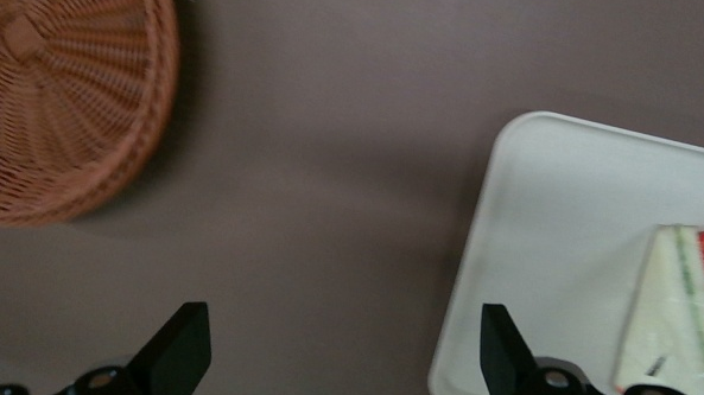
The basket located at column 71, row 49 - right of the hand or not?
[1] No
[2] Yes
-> [1]
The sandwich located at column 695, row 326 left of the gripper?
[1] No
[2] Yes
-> [1]
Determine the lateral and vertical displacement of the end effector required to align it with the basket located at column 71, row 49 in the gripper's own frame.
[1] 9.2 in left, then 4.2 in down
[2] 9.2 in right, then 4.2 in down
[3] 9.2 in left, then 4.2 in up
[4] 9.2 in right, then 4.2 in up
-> [3]
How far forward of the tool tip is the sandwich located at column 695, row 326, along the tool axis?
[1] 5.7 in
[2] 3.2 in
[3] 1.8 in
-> [1]
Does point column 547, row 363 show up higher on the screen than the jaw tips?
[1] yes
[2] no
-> [2]
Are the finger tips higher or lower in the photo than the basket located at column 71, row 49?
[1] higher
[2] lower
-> [2]
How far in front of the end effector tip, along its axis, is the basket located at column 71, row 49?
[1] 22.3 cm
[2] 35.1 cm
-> [1]
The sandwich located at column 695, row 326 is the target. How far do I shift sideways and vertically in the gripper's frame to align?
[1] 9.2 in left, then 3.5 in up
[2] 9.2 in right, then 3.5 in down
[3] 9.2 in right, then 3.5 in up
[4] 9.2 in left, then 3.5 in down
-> [2]
